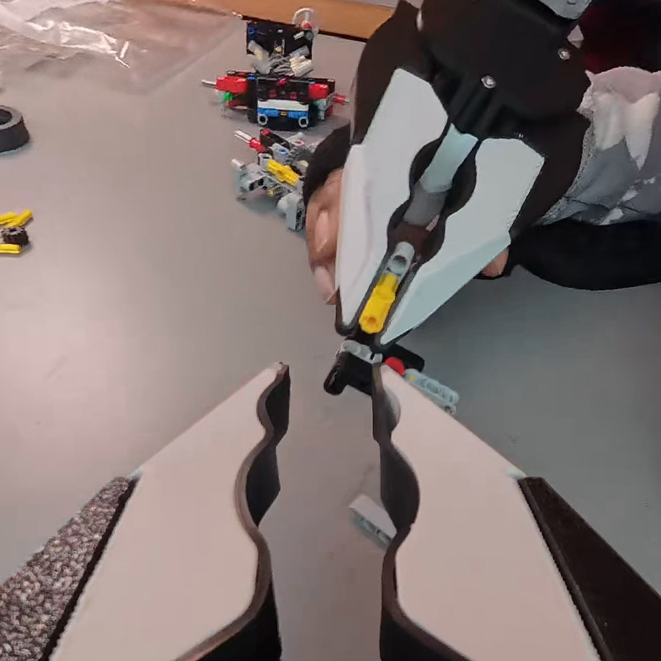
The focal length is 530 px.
How much is the distance from the spot at x=15, y=435 to the small assembly at pixel x=356, y=369? Reply in plain English.
Measured in 3D, the distance from the spot at x=15, y=435 to the small assembly at pixel x=356, y=369 is 15.1 cm.

Estimate the true distance between the spot at x=220, y=558 and the spot at x=296, y=232. Reply in plain English.
The estimated distance from the spot at x=296, y=232 to the spot at x=220, y=558 is 29.9 cm.

Give the depth of the small assembly at pixel x=356, y=369 relative to the camera. Reply in plain English.
The camera sees the small assembly at pixel x=356, y=369 at a depth of 18.1 cm.

Now determine: the spot at x=15, y=435 or the spot at x=220, y=558, which is farther from the camera? Reply in plain English.
Between the spot at x=15, y=435 and the spot at x=220, y=558, the one lying at greater depth is the spot at x=15, y=435.

Quick sanity check: the spot at x=285, y=156 more than 90 cm out from the camera?
No

Which of these two is further from the camera: the spot at x=156, y=630, the spot at x=162, y=276? Reply in plain English.
Comparing the spot at x=156, y=630 with the spot at x=162, y=276, the object at greater depth is the spot at x=162, y=276.

